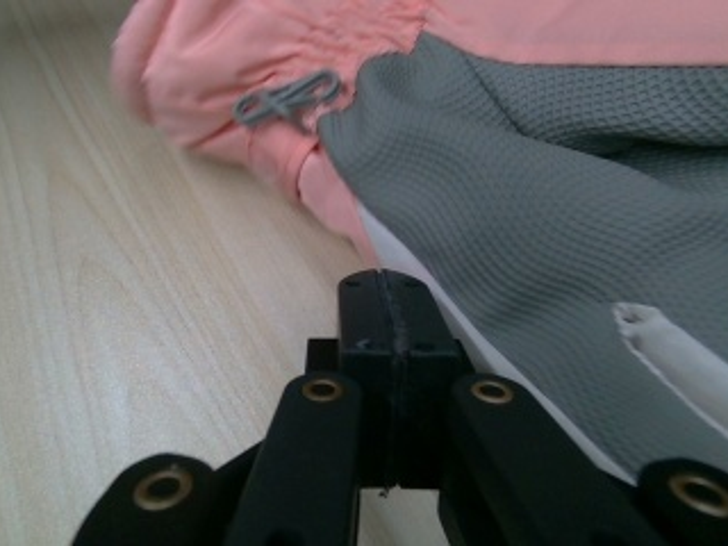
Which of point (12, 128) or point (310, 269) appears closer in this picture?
point (310, 269)

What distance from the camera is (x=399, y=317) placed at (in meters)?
0.08

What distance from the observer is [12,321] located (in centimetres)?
13.5

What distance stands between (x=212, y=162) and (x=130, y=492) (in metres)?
0.12

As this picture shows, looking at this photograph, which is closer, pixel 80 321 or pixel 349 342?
pixel 349 342

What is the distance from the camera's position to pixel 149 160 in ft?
0.52

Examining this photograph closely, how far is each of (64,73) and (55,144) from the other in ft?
0.12

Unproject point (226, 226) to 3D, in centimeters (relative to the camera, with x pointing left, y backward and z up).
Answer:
(4.1, -14.5, 1.4)

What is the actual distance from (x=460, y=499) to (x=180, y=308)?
9.4 cm

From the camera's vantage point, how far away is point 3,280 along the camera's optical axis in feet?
0.46

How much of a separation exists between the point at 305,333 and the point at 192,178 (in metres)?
0.07

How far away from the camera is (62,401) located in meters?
0.12

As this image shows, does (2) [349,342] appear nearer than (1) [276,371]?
Yes

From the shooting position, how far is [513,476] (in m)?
0.05

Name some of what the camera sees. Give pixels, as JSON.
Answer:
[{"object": "grey palm", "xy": [576, 171]}]

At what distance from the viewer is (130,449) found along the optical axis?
0.387ft

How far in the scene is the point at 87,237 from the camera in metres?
0.15

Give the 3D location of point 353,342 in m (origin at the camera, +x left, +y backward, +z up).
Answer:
(0.002, -0.075, -0.010)
